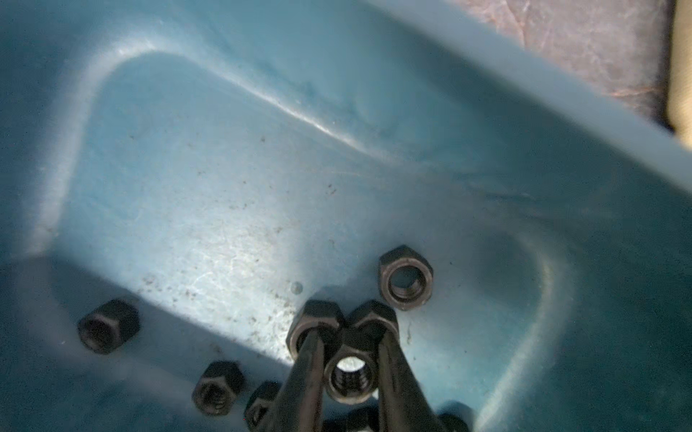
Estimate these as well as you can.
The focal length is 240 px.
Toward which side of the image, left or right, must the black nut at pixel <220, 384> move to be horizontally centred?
right

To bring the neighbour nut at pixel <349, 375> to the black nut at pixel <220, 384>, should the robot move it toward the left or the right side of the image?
left

